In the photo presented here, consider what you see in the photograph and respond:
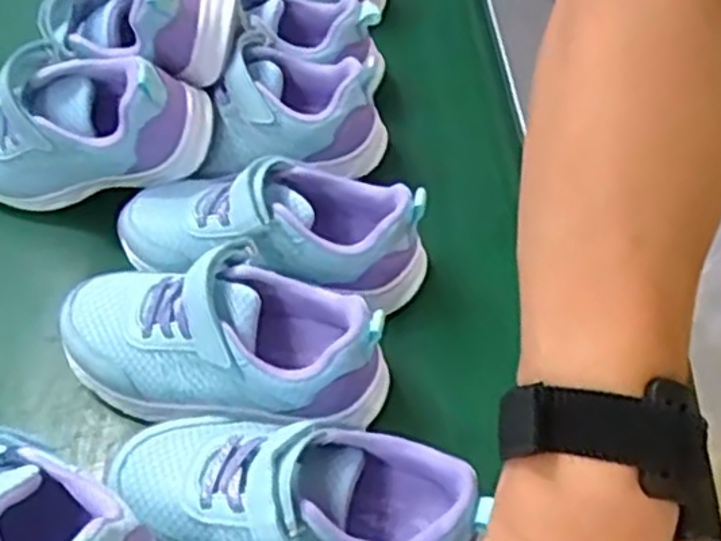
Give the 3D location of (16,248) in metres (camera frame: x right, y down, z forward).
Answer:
(-0.220, -0.014, 0.548)

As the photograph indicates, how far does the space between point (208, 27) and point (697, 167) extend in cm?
33.6

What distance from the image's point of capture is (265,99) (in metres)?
0.519

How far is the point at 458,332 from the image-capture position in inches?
18.61

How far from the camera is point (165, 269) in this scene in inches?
19.26

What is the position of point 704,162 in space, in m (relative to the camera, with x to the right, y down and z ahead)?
(0.112, -0.035, 0.268)

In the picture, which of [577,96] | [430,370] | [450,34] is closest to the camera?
[577,96]

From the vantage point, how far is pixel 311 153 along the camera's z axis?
53.1 centimetres

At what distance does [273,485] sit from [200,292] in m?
0.117

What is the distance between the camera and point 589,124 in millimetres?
268

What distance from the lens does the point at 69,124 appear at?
1.646 ft

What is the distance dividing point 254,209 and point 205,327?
69mm

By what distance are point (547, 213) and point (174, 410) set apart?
249 mm

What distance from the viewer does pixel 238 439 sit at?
0.398 meters

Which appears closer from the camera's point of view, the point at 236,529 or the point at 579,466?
the point at 579,466

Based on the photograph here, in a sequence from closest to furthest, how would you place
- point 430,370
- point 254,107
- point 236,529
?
point 236,529 → point 430,370 → point 254,107

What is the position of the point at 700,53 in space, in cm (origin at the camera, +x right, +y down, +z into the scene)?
(10.8, -6.9, 26.1)

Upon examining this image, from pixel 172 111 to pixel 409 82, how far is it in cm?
19.4

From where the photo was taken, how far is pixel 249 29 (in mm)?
544

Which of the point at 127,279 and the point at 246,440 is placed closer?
the point at 246,440

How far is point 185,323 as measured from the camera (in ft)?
1.399

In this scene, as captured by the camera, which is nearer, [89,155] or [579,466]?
[579,466]

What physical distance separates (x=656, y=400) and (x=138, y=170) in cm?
36.0
